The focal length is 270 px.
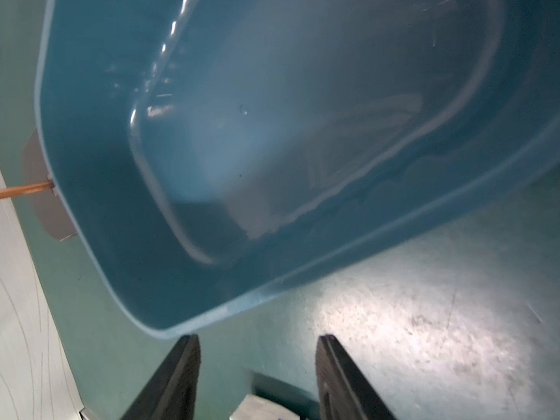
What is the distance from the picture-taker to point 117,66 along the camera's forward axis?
0.162 m

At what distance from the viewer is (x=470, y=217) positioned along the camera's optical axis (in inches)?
4.80

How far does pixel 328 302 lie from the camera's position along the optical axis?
16.7 cm

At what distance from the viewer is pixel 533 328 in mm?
125

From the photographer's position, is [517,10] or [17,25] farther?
[17,25]

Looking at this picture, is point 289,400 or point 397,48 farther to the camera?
point 289,400

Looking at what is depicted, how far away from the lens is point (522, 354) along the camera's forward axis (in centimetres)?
12.9

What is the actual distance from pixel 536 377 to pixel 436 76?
126 millimetres

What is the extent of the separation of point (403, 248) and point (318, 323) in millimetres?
71

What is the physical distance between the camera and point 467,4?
0.106 m

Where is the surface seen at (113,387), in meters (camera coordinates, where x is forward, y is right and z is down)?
(0.391, -0.264, 0.260)

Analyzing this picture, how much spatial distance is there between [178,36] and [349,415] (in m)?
0.196

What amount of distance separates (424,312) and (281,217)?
0.084 metres

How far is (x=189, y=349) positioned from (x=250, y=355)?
5.95 inches

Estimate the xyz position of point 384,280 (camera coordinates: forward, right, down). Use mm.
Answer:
(147, 53, 34)

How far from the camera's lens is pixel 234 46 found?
150 mm

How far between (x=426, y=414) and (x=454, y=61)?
16.3cm

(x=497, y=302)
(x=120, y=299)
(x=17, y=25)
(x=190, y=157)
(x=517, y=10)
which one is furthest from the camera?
(x=17, y=25)

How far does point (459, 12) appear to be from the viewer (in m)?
0.107

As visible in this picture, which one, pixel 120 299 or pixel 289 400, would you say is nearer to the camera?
pixel 120 299

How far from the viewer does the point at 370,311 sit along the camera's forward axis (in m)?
0.156

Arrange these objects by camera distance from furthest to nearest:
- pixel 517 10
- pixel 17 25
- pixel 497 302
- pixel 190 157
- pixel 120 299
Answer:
pixel 17 25
pixel 190 157
pixel 120 299
pixel 497 302
pixel 517 10

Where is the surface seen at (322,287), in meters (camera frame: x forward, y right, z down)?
(0.166, 0.025, 0.044)
